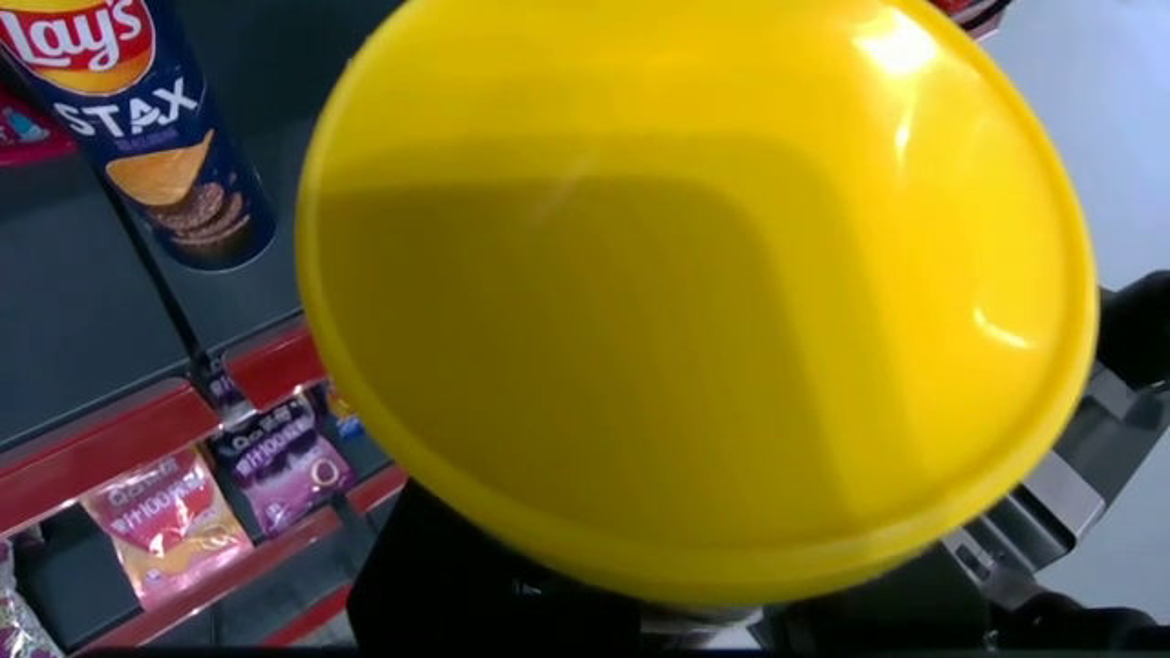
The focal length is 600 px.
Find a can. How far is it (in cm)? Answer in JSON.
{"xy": [99, 52], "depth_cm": 22.4}
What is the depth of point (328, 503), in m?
0.69
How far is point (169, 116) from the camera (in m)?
0.26
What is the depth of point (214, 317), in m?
0.34
